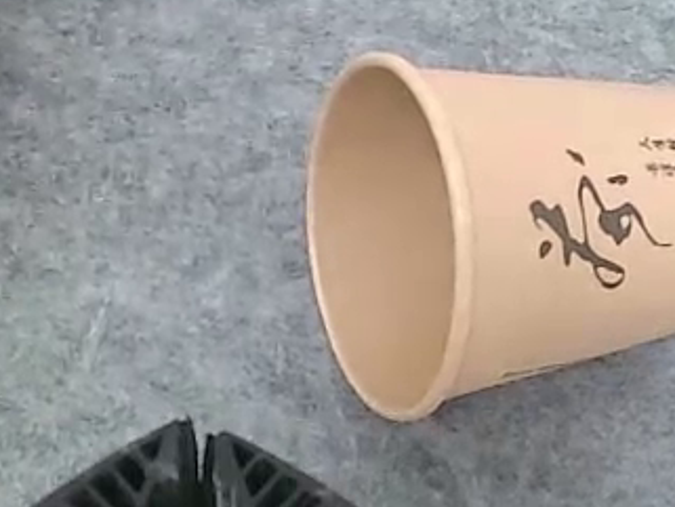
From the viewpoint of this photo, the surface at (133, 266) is 0.22 metres away.
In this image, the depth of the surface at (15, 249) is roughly 0.22 metres.
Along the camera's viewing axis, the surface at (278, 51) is 0.26 metres out.
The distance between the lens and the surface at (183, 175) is 0.24 metres.
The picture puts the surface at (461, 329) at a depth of 0.16 metres.
